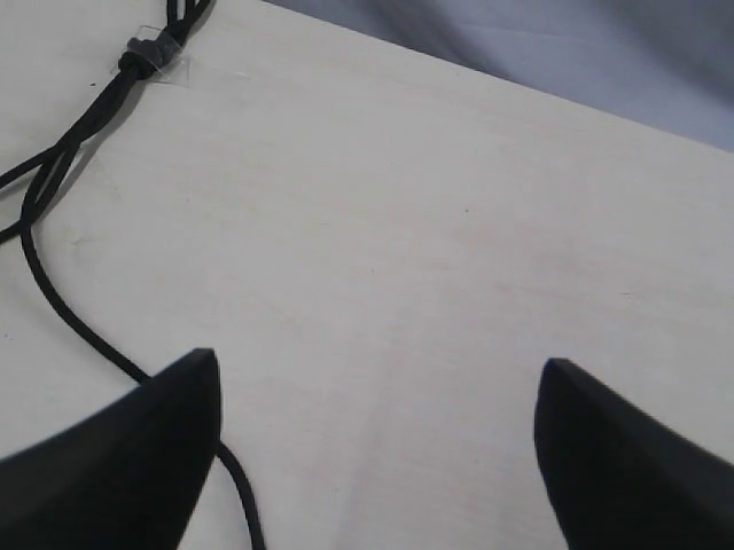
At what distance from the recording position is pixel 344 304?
1.254ft

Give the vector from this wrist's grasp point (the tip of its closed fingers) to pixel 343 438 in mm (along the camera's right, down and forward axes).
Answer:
(-15, 78, 219)

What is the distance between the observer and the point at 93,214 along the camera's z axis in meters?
0.384

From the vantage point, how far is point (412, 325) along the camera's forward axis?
15.09 inches

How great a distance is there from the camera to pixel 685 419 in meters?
0.385

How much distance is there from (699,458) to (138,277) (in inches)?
13.65

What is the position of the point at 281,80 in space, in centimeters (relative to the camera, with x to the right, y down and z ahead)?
(-7.1, -14.4, 47.6)

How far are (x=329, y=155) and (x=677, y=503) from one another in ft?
1.298

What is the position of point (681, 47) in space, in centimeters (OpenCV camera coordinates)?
(42.6, -27.6, 77.0)

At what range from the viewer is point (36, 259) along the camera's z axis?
357 mm

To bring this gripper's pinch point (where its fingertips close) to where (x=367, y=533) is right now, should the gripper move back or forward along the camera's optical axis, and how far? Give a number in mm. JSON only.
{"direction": "forward", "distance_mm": 196}

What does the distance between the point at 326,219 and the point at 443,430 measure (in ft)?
0.549

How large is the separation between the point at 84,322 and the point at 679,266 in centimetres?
43.2

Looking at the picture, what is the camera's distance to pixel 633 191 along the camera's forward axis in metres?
0.480

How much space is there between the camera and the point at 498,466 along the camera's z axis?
34.7 cm

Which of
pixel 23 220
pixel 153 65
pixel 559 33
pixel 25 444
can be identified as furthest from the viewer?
pixel 559 33

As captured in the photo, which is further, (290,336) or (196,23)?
(196,23)

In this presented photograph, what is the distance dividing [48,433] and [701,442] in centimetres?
40.3

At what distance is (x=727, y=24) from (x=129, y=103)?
722 mm

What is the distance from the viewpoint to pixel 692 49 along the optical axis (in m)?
0.765

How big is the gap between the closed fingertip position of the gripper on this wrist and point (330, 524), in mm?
229

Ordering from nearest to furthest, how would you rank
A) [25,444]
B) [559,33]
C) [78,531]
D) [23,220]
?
[78,531]
[25,444]
[23,220]
[559,33]

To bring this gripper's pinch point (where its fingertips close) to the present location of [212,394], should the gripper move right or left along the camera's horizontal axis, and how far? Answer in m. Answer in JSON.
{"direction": "left", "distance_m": 0.032}

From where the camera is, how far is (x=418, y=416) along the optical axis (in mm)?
353

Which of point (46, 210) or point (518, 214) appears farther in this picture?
point (518, 214)

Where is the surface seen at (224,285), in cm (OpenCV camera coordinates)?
(-9.4, 2.2, 37.4)
